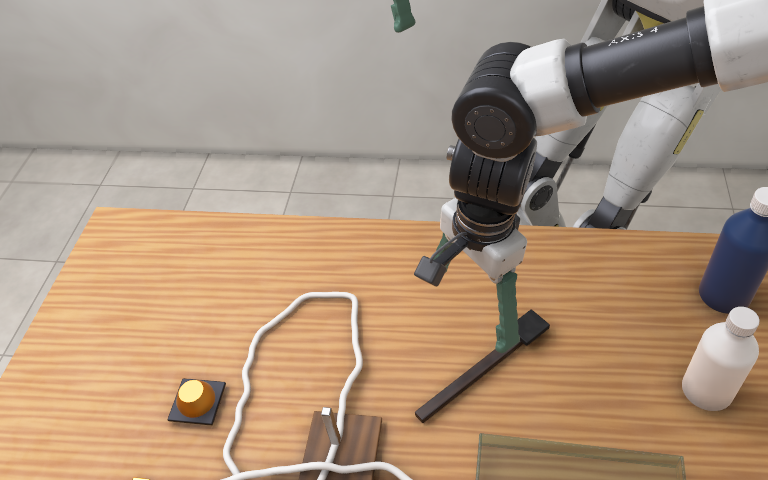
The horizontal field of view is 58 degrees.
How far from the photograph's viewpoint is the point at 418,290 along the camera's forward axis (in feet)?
3.749

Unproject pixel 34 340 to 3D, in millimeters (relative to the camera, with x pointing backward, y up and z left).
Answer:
(-1148, -166, 577)

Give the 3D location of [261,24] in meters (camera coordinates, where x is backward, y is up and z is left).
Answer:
(-2.076, 0.643, 0.365)

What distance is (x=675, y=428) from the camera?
0.949 meters

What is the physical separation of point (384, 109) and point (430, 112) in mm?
149

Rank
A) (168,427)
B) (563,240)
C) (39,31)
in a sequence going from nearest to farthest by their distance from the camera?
1. (168,427)
2. (563,240)
3. (39,31)

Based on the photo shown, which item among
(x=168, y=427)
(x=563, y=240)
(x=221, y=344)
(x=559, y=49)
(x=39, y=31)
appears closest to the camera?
(x=559, y=49)

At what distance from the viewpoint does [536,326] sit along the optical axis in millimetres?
1050

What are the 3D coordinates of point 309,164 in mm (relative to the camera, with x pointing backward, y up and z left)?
(-2436, 264, 261)

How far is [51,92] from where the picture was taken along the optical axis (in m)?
2.407

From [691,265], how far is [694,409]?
0.853ft

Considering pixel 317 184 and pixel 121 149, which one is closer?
pixel 317 184

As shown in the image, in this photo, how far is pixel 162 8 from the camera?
2.083 meters

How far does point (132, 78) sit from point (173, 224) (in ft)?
3.985

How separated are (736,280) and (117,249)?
1027 millimetres

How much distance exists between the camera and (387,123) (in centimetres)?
229.7

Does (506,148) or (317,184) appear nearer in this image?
(506,148)

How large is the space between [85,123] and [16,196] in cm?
35.3

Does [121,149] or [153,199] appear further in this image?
[121,149]

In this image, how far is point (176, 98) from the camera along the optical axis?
2.346 m

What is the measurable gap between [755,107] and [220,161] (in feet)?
5.707

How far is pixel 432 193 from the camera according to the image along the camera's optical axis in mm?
2288

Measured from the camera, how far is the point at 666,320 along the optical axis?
1.062 meters
